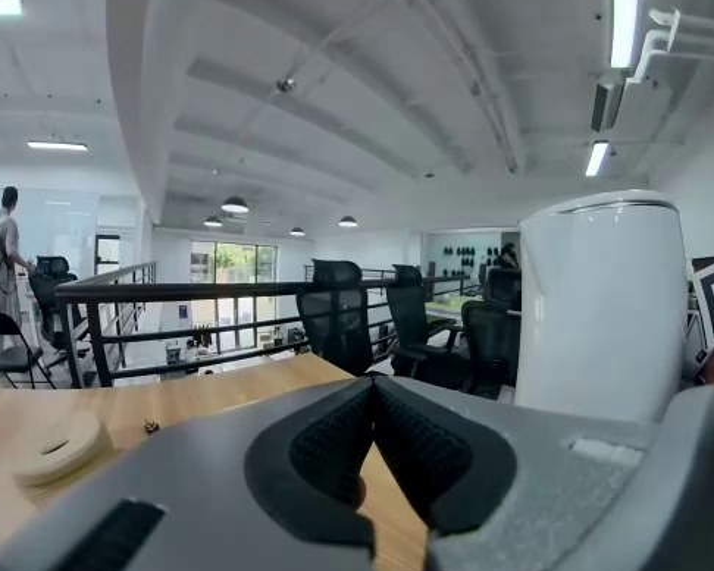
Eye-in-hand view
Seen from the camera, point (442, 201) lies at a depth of 508.0 centimetres.
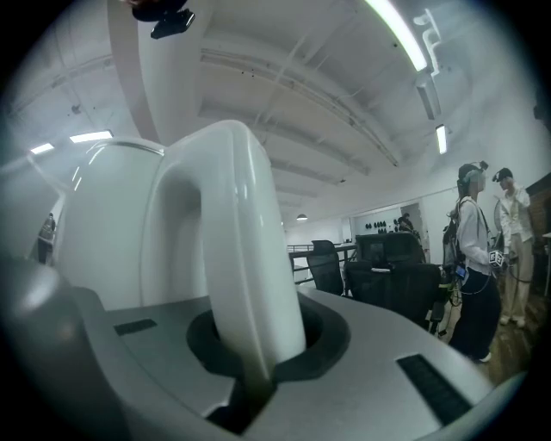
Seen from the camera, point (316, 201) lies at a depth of 584.5 centimetres.
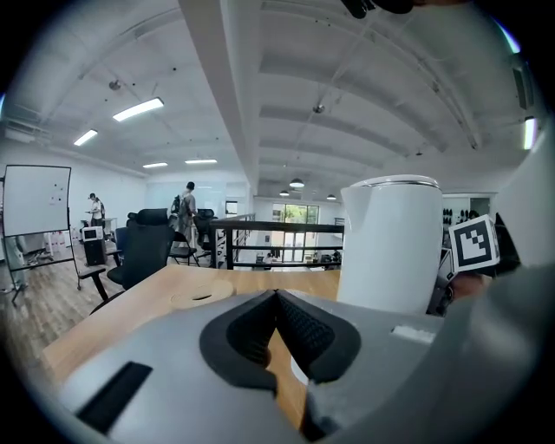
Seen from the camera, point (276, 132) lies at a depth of 363.8 centimetres.
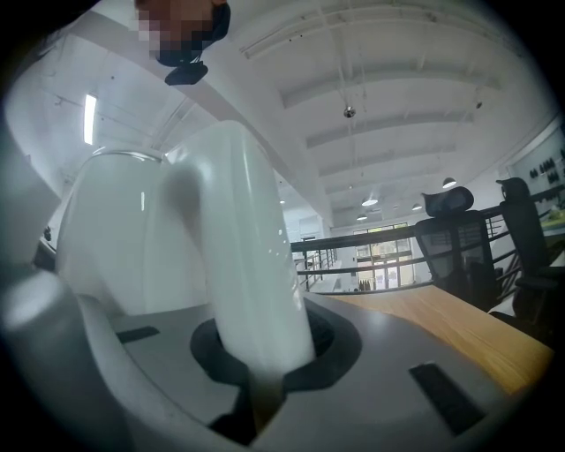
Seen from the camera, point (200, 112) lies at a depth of 190.5 centimetres.
